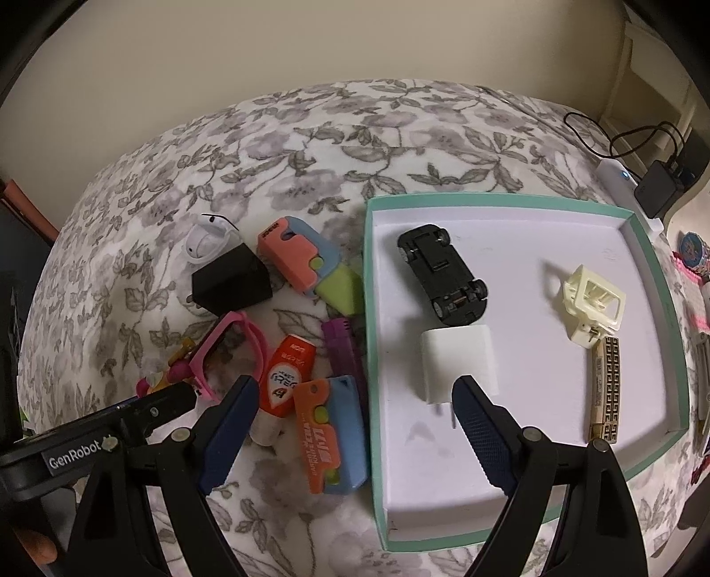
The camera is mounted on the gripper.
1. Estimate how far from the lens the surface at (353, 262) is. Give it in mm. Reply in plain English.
From the viewpoint of this photo, the surface at (353, 262) is 202 millimeters away.
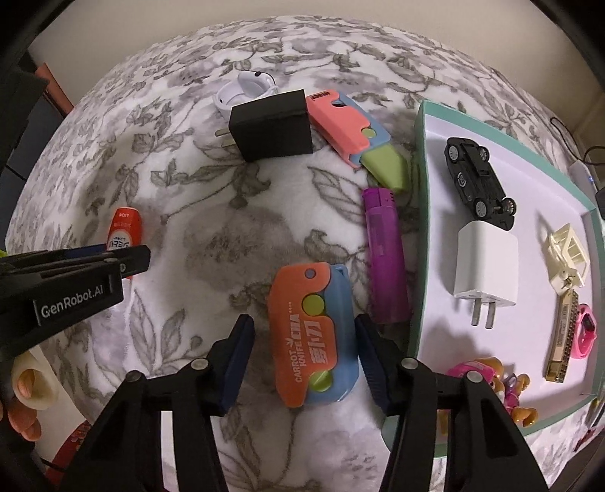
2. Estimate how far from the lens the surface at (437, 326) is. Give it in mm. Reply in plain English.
From the viewpoint of this photo, the surface at (437, 326) is 113 millimeters away.
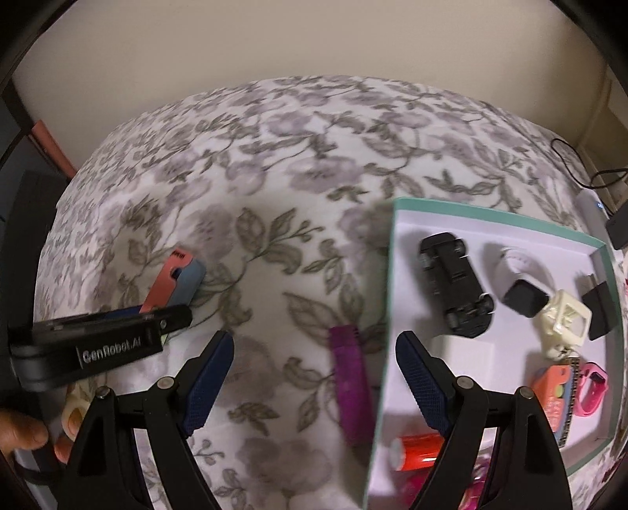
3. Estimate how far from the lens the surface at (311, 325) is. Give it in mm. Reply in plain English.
From the viewpoint of this photo, the surface at (311, 325) is 162 millimeters away.
